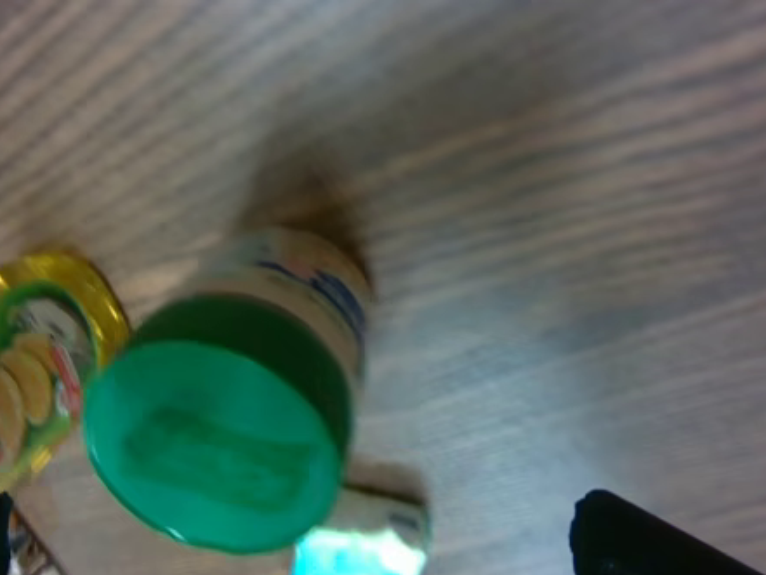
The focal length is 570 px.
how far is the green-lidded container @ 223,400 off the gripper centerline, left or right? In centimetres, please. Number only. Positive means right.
-1.8
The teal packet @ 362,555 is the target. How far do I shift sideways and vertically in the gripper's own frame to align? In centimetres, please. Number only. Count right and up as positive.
(2.2, -10.8)
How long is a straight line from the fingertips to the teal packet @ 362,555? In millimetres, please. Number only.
142
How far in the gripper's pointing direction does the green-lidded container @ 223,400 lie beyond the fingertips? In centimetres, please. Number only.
3.5
